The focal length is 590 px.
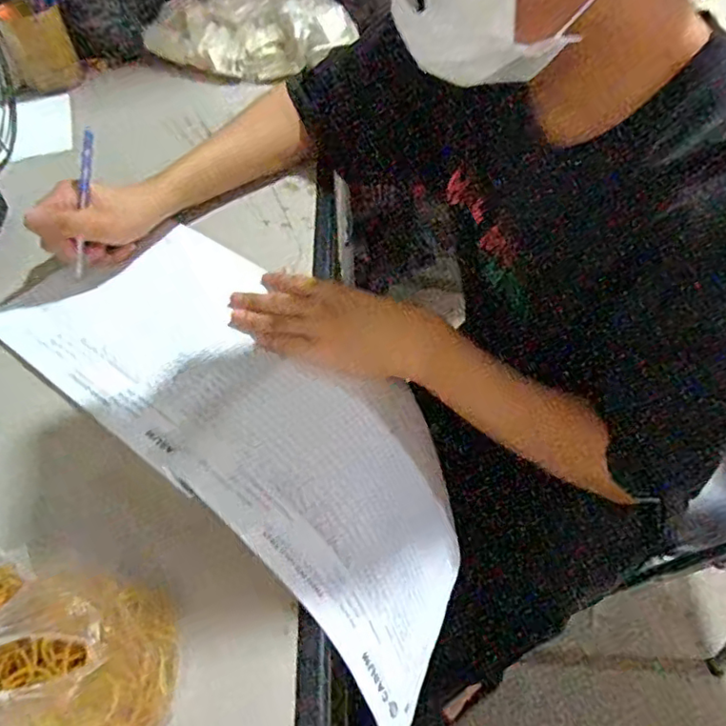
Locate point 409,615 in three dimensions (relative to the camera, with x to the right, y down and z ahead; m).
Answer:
(0.034, 0.184, 0.431)

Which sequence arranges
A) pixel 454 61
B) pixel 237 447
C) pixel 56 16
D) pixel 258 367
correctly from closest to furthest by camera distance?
pixel 454 61, pixel 237 447, pixel 258 367, pixel 56 16

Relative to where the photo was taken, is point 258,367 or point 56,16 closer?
point 258,367

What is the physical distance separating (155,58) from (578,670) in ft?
3.75

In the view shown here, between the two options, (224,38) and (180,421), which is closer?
(180,421)

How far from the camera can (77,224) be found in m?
0.53

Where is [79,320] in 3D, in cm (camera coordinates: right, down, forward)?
(-25.8, -3.9, 54.1)

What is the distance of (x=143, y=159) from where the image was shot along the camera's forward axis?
2.304ft

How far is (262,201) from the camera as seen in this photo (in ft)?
2.14

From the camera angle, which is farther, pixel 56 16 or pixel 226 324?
pixel 56 16

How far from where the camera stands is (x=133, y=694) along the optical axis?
31.3 cm

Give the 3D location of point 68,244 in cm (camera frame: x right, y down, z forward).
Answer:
(-26.7, -10.8, 53.9)

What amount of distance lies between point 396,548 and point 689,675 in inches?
32.12

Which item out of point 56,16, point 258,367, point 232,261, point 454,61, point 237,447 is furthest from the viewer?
point 56,16

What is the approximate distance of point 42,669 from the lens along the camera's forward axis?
1.035 ft

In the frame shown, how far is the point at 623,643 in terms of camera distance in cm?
99.1

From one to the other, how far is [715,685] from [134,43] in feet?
4.34

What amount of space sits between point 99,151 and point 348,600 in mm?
600

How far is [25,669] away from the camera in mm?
316

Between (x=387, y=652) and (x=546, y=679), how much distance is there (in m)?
0.70

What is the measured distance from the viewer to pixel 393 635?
0.41 m

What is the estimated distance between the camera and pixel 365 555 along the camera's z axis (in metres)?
0.41
